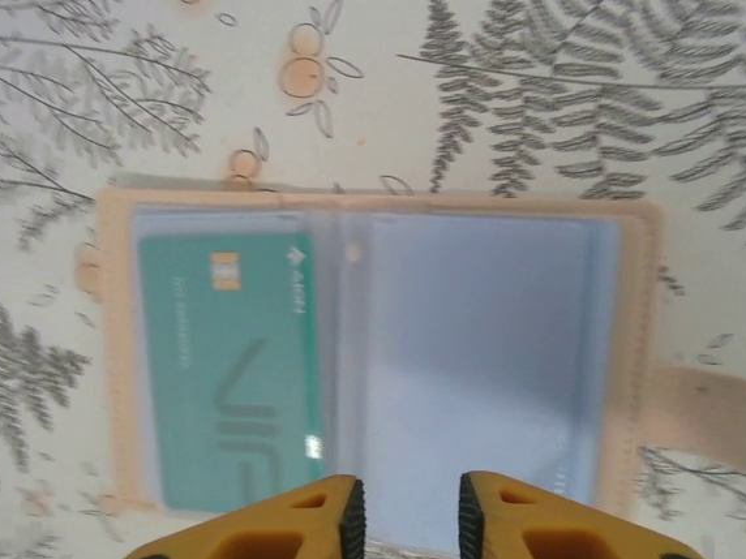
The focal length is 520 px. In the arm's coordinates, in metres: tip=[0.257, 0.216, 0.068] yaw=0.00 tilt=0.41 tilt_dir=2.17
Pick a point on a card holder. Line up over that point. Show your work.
Card holder: at (481, 329)
Where the gripper would land: (456, 413)
Gap right in the image ≈ 0.007 m
Gap up in the image ≈ 0.023 m
Image right, in the arm's axes = (cos(yaw), sin(yaw)) = (cos(0.00), sin(0.00)) = (1.000, 0.000)
Image up, in the arm's axes = (-sin(yaw), cos(yaw)) = (0.000, 1.000)
Move = gap right · image right + gap up · image up = 0.007 · (1.000, 0.000) + 0.023 · (0.000, 1.000) = (0.007, 0.023) m
Goal = tip + move = (0.257, 0.216) + (0.007, 0.023) = (0.264, 0.239) m
Distance to move = √(0.007² + 0.023²) = 0.024 m
Lined up to begin with (within 0.02 m)? 0.024 ≥ 0.02, so no
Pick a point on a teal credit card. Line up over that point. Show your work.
Teal credit card: at (227, 299)
Where the gripper would land: (456, 413)
Gap right in the image ≈ -0.066 m
Gap up in the image ≈ 0.031 m
Image right, in the arm's axes = (cos(yaw), sin(yaw)) = (cos(0.00), sin(0.00)) = (1.000, 0.000)
Image up, in the arm's axes = (-sin(yaw), cos(yaw)) = (0.000, 1.000)
Move = gap right · image right + gap up · image up = -0.066 · (1.000, 0.000) + 0.031 · (0.000, 1.000) = (-0.066, 0.031) m
Goal = tip + move = (0.257, 0.216) + (-0.066, 0.031) = (0.191, 0.247) m
Distance to move = √((-0.066)² + 0.031²) = 0.073 m
Lined up to begin with (within 0.02 m)? 0.073 ≥ 0.02, so no
